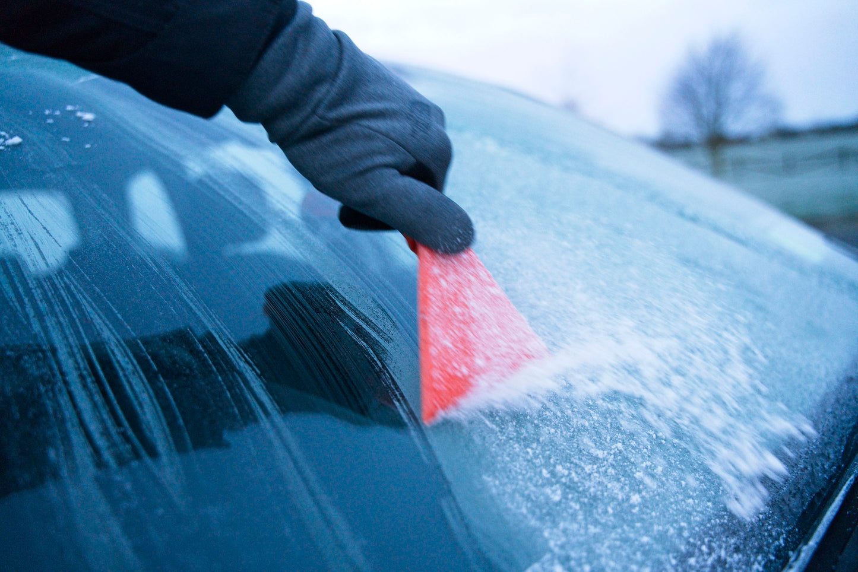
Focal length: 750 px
| the red ice scraper at (465, 331) depth | 44cm |
| the surface at (276, 413) depth | 38cm |
| the surface at (81, 237) depth | 44cm |
| the surface at (44, 285) depth | 41cm |
